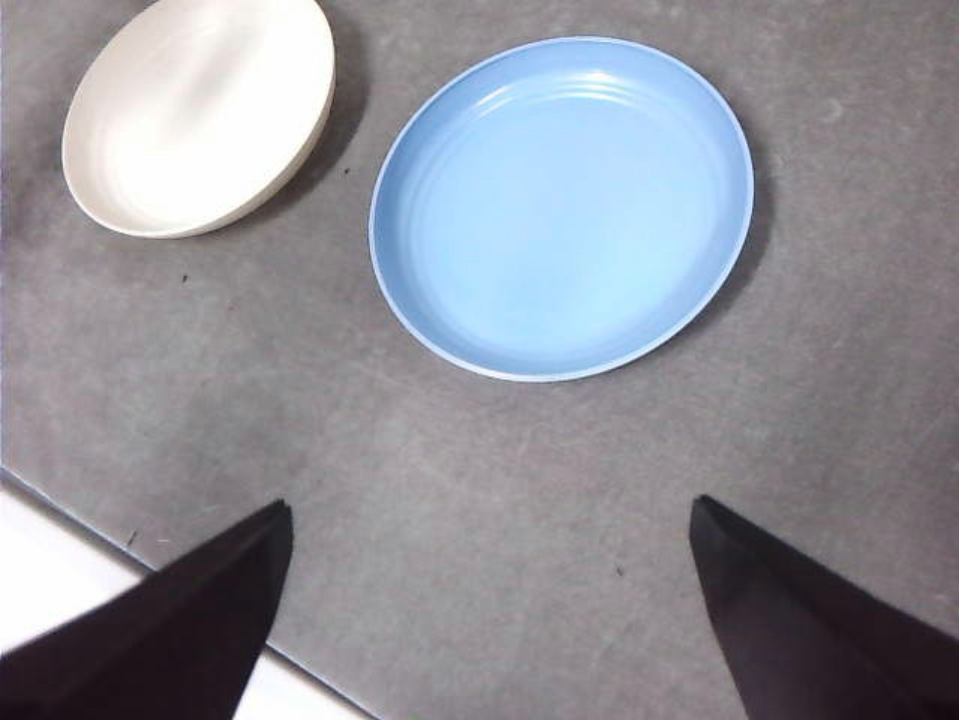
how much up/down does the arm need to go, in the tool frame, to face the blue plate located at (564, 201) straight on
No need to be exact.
Aligning the fingers with the blue plate located at (564, 201), as seen in the wrist camera, takes a vertical move of 2 centimetres up.

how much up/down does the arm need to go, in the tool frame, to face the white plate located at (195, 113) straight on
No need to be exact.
Aligning the fingers with the white plate located at (195, 113), as seen in the wrist camera, takes a vertical move of 6 centimetres up.

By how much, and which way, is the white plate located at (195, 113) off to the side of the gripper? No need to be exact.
To be in line with the white plate located at (195, 113), the fingertips should slide 20 centimetres to the left.

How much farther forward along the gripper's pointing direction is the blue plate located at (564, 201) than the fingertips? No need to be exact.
The forward distance from the fingertips along the tool axis to the blue plate located at (564, 201) is 27 centimetres.

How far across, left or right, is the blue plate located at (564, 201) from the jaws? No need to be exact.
The lateral offset of the blue plate located at (564, 201) from the gripper fingertips is 4 centimetres to the right.

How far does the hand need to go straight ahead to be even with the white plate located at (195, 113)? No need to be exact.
Ignoring sideways offset, the white plate located at (195, 113) is ahead of the fingertips along the gripper's axis by 39 centimetres.

